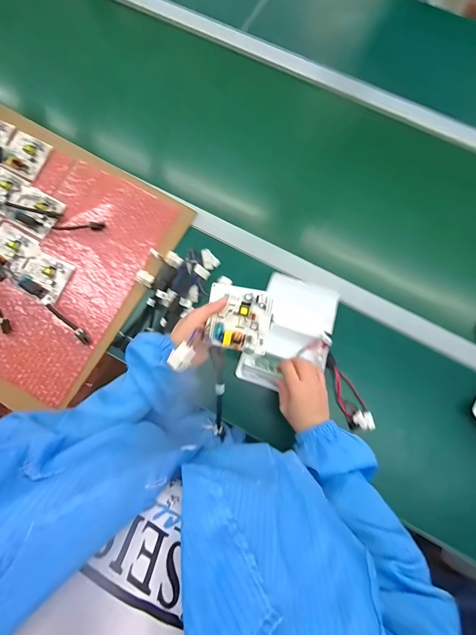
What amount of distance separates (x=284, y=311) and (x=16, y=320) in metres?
0.508

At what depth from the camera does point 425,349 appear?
2.159 feet

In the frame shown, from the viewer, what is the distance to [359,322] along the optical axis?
2.612 feet

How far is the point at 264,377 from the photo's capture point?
0.549m

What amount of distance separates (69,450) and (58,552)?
140 mm

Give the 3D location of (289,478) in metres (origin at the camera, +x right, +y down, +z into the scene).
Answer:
(0.052, 0.163, 0.315)

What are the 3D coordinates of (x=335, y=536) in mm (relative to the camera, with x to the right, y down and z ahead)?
(84, 189, 269)

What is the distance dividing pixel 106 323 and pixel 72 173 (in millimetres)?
331

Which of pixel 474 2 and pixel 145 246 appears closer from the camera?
pixel 145 246

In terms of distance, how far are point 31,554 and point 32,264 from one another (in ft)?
1.837

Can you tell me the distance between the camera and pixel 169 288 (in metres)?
0.579

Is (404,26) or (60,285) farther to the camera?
(404,26)

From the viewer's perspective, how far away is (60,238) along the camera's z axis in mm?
620

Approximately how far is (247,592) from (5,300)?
0.631 m

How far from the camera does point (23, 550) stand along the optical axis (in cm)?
18.5

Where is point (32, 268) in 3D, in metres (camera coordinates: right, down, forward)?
(-0.398, -0.094, 0.602)

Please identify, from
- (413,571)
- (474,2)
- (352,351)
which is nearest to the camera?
(413,571)

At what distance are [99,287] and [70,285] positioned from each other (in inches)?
2.18

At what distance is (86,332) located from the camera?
58.2 centimetres

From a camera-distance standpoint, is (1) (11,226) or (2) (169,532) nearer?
(2) (169,532)

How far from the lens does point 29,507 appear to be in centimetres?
21.4

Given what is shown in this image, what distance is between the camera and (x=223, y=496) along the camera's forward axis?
0.261 meters

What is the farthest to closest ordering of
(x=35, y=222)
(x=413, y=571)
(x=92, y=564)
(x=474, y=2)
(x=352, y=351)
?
(x=474, y=2) > (x=352, y=351) > (x=35, y=222) > (x=413, y=571) > (x=92, y=564)
